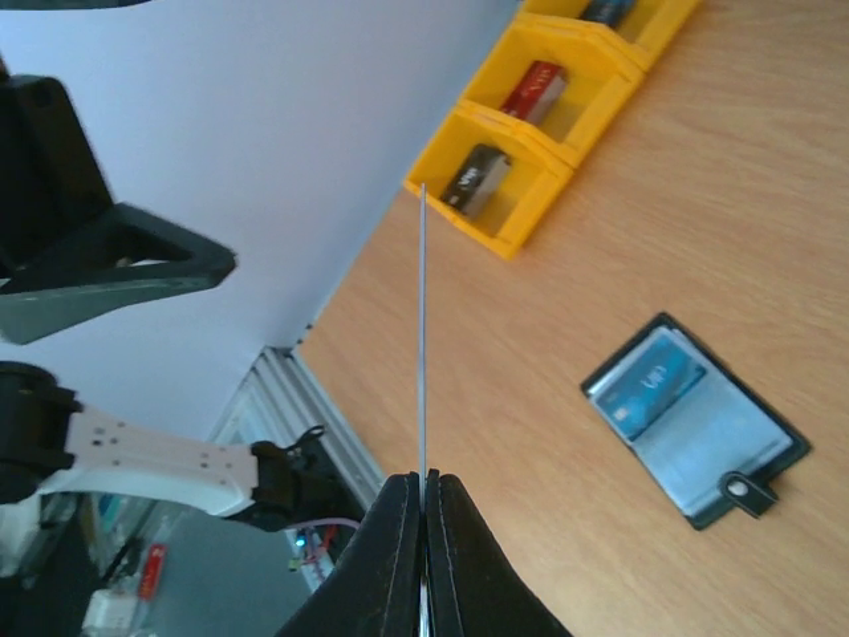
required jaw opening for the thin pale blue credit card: 5.0 centimetres
